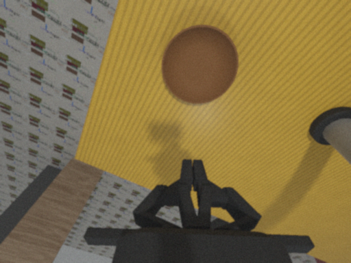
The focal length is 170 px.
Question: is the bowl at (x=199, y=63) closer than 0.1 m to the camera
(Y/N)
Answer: N.

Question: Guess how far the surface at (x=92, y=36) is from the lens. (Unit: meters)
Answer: About 1.050 m.

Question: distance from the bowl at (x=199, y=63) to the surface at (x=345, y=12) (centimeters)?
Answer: About 22.7 cm.

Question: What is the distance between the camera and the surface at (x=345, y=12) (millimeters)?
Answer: About 253 mm.

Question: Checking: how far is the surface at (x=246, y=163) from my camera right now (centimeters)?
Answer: About 45.7 cm.

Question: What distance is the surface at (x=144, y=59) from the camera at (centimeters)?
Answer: About 32.1 cm.

